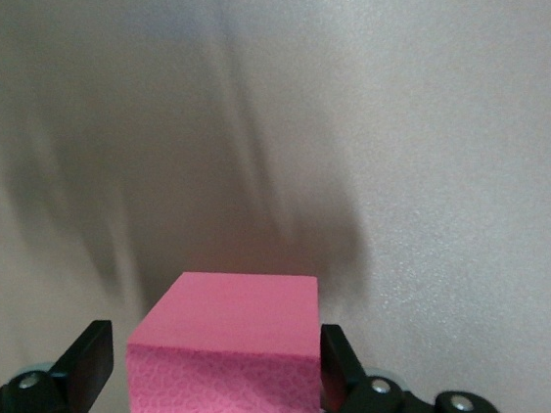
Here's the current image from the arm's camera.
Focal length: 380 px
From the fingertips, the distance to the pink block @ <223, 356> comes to 5.7 cm.
